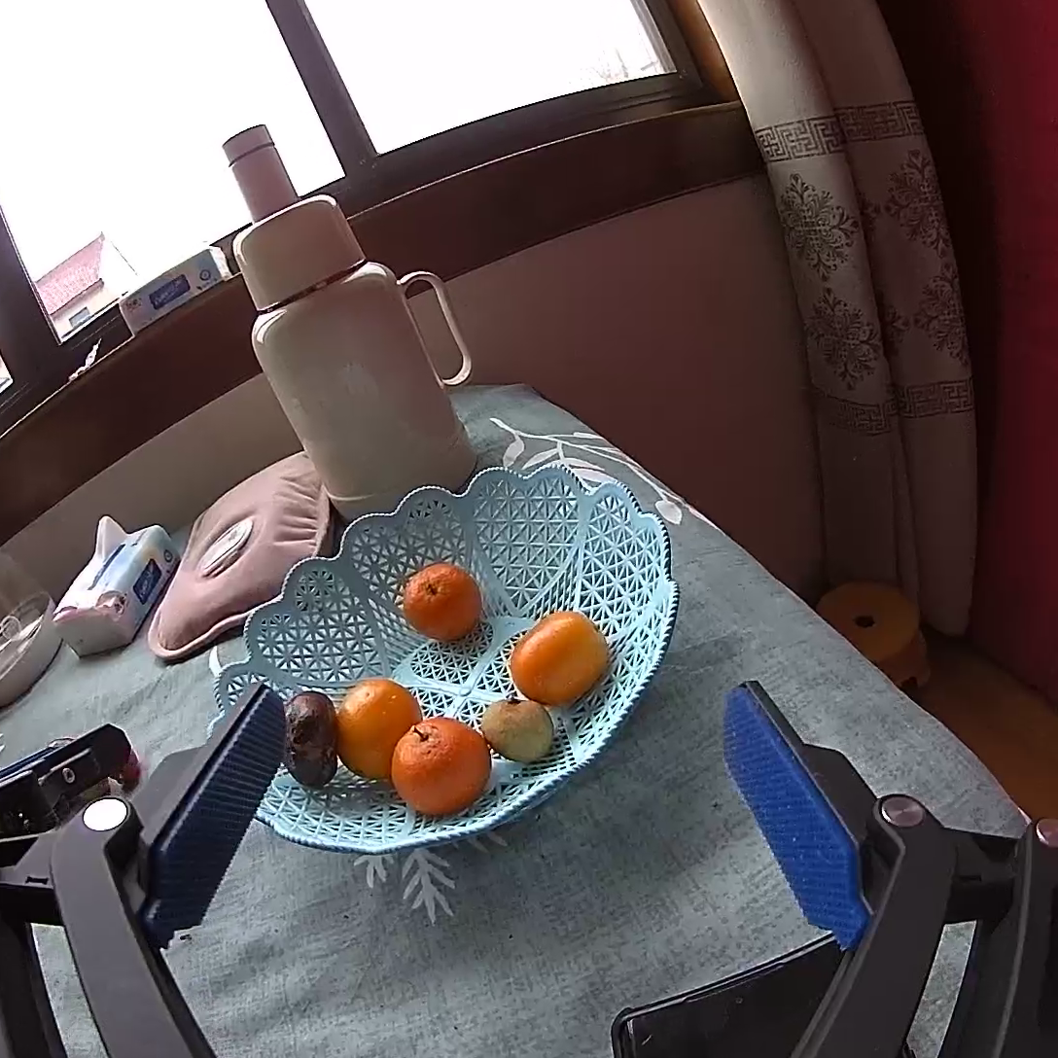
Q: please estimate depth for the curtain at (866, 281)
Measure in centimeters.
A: About 62.7 cm.
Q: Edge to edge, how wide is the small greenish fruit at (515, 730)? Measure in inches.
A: About 1.1 in.
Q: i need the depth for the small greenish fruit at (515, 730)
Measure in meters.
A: About 0.220 m.
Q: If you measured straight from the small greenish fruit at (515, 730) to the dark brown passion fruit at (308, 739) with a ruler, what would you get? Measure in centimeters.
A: About 8.1 cm.
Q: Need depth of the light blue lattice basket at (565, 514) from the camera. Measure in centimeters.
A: About 30.1 cm.
